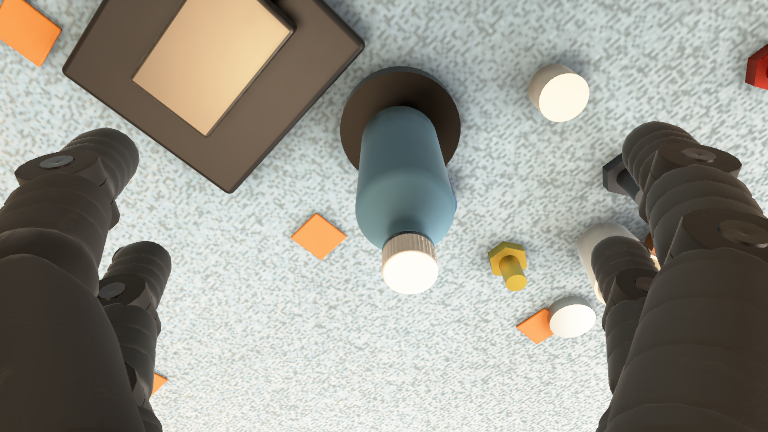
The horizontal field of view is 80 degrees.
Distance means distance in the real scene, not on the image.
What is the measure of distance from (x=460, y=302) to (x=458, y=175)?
139 mm

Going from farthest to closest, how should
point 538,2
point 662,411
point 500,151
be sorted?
point 500,151, point 538,2, point 662,411

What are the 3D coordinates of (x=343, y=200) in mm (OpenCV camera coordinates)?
(-34, -13, 391)

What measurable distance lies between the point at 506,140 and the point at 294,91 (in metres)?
0.17

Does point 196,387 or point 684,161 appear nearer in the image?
point 684,161

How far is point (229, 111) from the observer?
31.2cm

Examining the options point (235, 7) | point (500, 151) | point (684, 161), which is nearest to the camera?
point (684, 161)

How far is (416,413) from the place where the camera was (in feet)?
1.77

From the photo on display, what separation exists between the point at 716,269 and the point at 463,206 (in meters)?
0.33

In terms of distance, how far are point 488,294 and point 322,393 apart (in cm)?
22.5

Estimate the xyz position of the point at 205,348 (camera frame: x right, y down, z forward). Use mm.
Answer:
(-188, 139, 484)

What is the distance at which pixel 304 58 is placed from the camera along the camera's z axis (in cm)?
30.7

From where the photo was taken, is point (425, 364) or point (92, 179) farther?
point (425, 364)

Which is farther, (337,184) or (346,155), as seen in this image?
(337,184)

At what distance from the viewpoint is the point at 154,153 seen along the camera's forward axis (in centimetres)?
36.8

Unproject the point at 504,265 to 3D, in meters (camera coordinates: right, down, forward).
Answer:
(0.105, 0.043, 0.402)

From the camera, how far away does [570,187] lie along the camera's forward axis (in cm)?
38.6

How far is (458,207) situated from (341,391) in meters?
0.27

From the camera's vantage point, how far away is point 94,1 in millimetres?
311

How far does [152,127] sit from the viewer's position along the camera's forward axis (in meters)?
0.33

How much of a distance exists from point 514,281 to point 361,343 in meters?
0.18

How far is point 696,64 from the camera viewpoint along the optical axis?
334 mm

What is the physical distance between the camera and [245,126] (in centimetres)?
33.2
